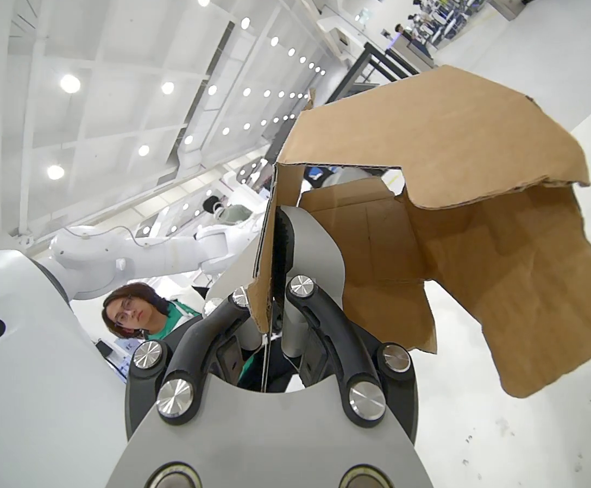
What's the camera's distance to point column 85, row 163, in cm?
345.5 cm
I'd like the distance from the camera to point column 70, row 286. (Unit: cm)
43.9 cm
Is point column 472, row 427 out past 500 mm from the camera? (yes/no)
no
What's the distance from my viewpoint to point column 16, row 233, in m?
3.189 m
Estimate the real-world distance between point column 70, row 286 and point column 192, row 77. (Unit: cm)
462.1 cm
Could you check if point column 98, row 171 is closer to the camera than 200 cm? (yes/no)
no
